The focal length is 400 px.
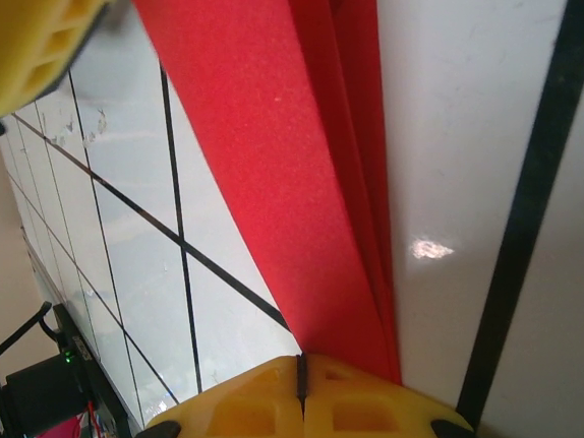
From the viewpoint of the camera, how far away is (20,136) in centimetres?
35.4

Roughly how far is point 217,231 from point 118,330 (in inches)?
7.29

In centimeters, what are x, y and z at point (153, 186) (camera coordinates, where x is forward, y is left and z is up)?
(14.4, 4.9, 1.2)

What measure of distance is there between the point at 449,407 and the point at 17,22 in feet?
0.363

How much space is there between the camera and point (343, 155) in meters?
0.064

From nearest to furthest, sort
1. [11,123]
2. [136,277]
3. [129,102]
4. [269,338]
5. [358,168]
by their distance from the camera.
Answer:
[358,168]
[269,338]
[129,102]
[136,277]
[11,123]

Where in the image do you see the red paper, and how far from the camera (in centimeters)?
(265, 134), 7.2 centimeters

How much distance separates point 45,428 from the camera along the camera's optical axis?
361 millimetres

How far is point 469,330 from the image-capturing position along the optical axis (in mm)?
60

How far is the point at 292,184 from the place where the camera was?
72 mm

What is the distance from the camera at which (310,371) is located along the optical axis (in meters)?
0.079

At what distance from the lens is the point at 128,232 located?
182 mm

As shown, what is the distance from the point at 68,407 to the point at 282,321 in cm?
36.9

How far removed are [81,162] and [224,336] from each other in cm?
13.9

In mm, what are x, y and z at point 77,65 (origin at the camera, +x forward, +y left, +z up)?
(173, 92, 66)

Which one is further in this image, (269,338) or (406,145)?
(269,338)

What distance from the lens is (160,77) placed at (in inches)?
4.58

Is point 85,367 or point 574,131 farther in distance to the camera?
point 85,367
